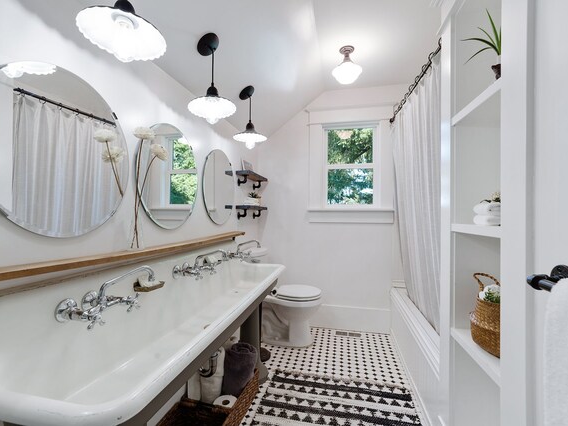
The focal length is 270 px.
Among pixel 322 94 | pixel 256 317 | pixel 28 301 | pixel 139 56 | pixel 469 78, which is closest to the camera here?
pixel 28 301

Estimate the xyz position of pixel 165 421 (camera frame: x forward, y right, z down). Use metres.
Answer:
(1.48, -0.68, 1.18)

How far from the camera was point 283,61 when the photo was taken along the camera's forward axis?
6.72ft

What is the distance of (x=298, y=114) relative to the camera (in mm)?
3077

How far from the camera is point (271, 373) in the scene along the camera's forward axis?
6.87ft

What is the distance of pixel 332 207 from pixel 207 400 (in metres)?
2.12

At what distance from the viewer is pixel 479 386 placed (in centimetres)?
122

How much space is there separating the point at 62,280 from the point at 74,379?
336 mm

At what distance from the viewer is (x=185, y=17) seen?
4.26ft

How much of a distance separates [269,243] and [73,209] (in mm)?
2275

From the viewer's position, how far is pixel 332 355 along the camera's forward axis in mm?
2388

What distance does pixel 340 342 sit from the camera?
264 cm

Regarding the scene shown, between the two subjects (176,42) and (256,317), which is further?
(256,317)

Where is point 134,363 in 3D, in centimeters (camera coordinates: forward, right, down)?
(106, -61, 62)

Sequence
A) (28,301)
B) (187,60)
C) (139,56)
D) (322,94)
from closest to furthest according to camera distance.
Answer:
(28,301), (139,56), (187,60), (322,94)

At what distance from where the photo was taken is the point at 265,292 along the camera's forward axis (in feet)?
5.76

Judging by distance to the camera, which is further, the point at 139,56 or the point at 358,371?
the point at 358,371

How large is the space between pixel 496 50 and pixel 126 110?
160 cm

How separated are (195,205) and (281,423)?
145 centimetres

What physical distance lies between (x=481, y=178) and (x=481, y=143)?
15 cm

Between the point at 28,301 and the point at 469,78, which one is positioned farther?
the point at 469,78

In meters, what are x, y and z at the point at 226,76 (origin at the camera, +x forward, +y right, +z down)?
(1.83, -0.40, -0.94)

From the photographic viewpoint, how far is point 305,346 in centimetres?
252
